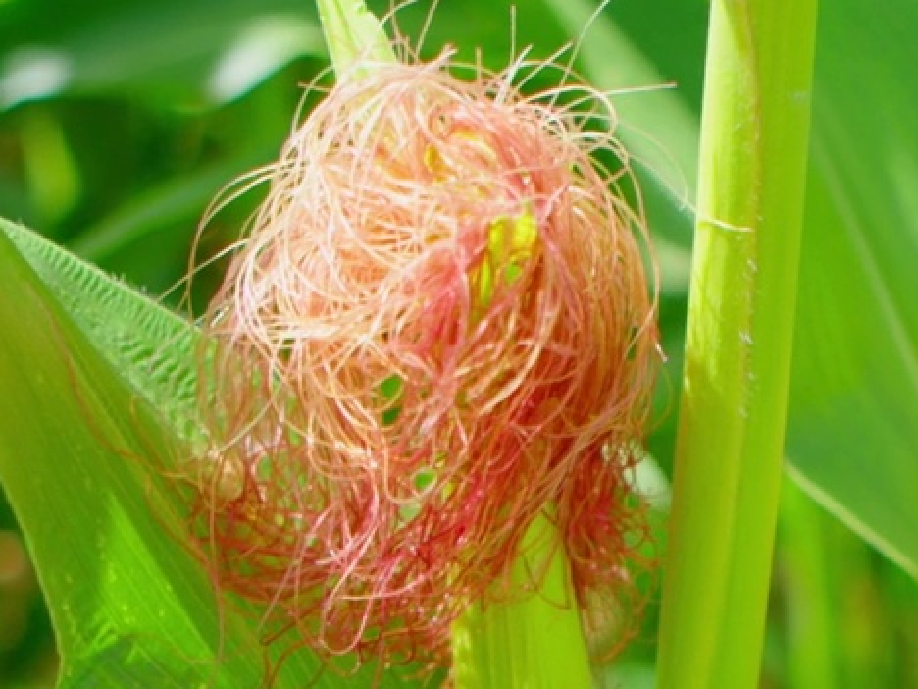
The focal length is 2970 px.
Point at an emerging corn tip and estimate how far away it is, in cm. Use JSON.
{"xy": [430, 360], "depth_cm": 45.5}
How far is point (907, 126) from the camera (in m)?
0.59
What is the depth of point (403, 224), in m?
0.46
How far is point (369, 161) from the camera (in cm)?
45.9
